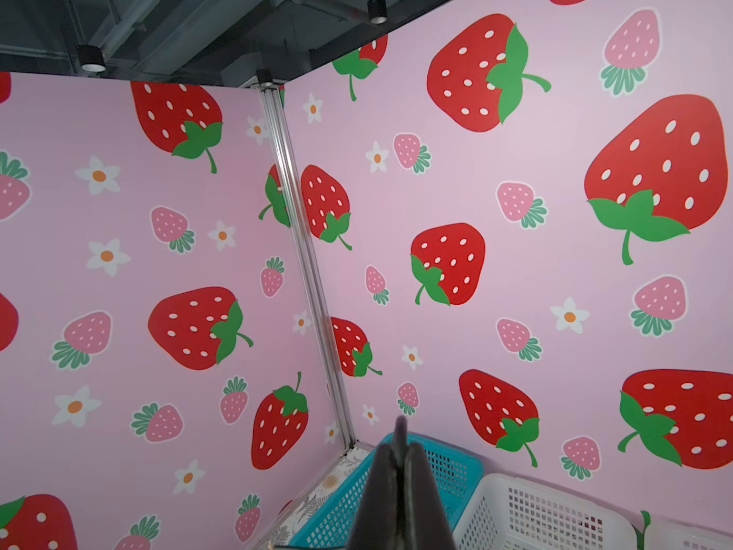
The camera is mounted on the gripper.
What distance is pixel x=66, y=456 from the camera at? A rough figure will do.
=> Roughly 65cm
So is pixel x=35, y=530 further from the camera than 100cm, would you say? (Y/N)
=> N
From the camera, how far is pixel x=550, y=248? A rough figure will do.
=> Roughly 59cm
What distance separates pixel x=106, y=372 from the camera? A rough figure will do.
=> Roughly 69cm
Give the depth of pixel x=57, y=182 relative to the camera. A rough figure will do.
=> Roughly 64cm
